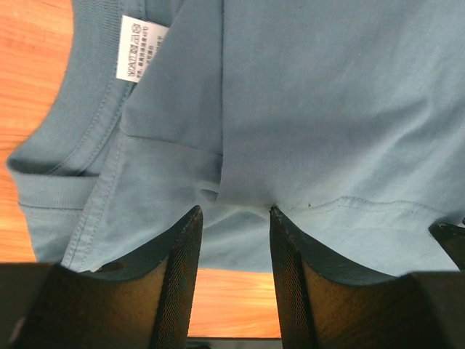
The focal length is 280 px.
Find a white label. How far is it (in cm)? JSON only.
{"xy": [141, 38], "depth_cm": 11.7}
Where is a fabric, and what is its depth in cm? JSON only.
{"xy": [318, 109], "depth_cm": 14.9}
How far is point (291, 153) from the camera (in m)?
0.156
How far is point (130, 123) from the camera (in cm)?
13.3
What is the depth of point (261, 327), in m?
0.271
